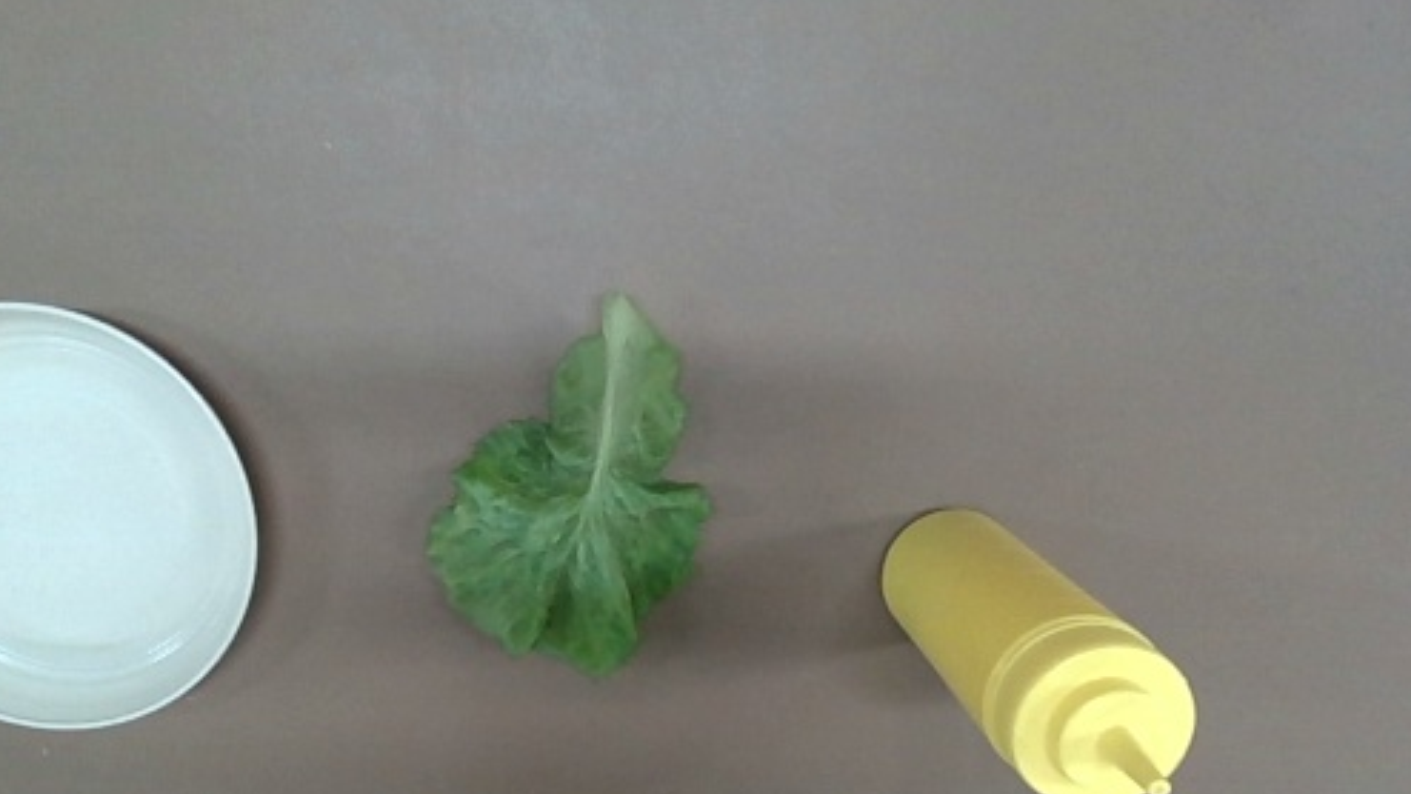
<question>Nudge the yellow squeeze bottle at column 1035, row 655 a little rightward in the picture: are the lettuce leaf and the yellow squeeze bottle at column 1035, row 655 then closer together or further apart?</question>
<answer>further apart</answer>
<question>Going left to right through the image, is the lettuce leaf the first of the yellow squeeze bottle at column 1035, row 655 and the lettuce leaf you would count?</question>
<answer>yes</answer>
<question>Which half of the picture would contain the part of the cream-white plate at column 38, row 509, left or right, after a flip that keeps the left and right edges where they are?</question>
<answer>left</answer>
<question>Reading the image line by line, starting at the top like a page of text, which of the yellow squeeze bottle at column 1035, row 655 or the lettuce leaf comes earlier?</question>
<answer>the lettuce leaf</answer>
